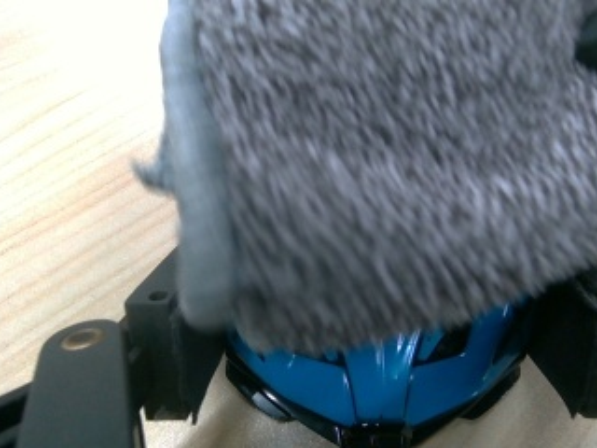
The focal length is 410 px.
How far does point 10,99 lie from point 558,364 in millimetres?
184

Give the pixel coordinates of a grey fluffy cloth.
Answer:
(402,159)

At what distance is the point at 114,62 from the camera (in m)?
0.16

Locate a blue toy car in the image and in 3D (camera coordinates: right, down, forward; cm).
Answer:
[374, 372], at (1.3, 2.6, 6.9)

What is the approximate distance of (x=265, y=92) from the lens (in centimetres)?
6.1

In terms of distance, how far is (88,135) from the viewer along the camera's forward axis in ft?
0.46

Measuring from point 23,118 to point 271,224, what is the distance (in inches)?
5.23

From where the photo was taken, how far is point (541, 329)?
74mm

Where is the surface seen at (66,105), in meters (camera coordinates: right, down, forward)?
(-0.081, -0.042, 0.149)

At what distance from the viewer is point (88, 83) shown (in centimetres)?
15.4

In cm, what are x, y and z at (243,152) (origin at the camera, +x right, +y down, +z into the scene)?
(-0.8, -1.0, 5.9)

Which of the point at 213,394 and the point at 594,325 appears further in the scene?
the point at 213,394

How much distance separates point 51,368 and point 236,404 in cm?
4.8

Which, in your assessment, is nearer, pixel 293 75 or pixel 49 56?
pixel 293 75

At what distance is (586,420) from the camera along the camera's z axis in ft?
0.28

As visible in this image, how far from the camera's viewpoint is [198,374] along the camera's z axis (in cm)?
7.3

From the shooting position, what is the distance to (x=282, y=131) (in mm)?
61

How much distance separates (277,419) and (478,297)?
4.8 cm

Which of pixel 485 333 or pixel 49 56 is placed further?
pixel 49 56
